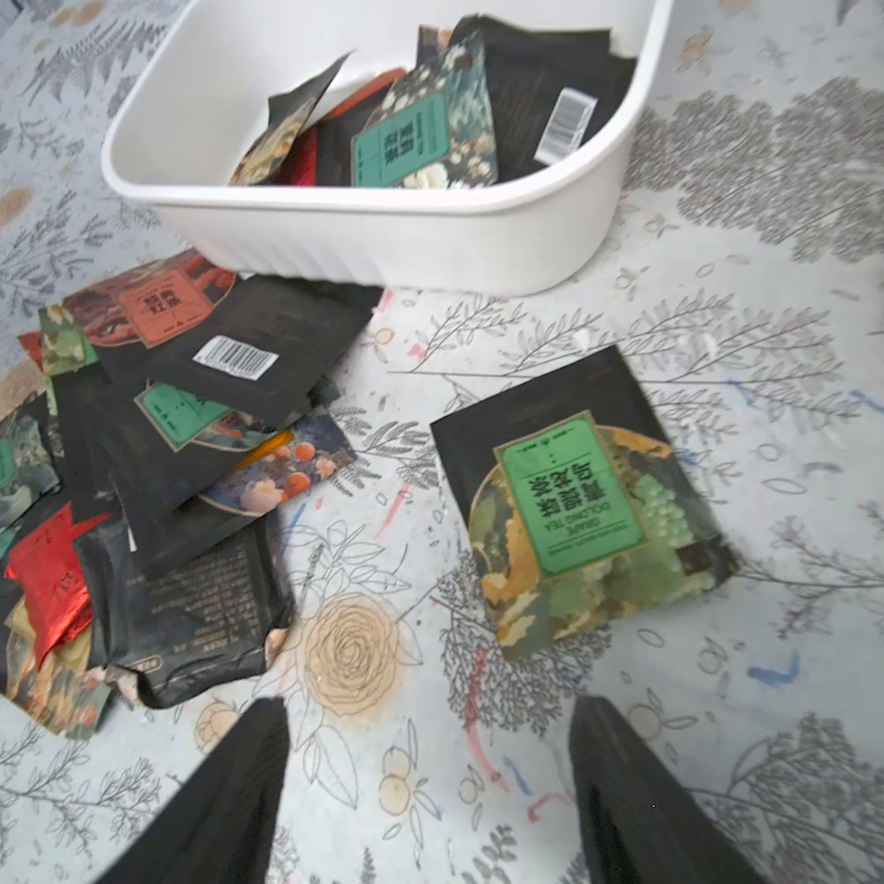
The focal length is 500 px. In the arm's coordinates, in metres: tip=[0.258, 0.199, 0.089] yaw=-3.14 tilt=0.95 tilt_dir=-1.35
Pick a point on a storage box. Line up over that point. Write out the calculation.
Storage box: pixel (506, 237)
Going straight down, the gripper lands at: (497, 718)
Error right in the picture: about 0.019 m
Error up in the picture: about 0.141 m
Picture right, in the arm's axes = (cos(yaw), sin(yaw)) = (cos(-3.14), sin(-3.14)) = (-1.000, -0.002)
Picture up, in the arm's axes = (-sin(yaw), cos(yaw)) = (0.002, -1.000)
Move = error right * picture right + error up * picture up = 0.019 * (-1.000, -0.002) + 0.141 * (0.002, -1.000) = (-0.019, -0.141) m
New position = tip + move = (0.258, 0.199) + (-0.019, -0.141) = (0.239, 0.058) m
Distance to move = sqrt((-0.019)^2 + (-0.141)^2) = 0.142 m
Lined up to begin with (within 0.02 m)? 0.142 >= 0.02, so no
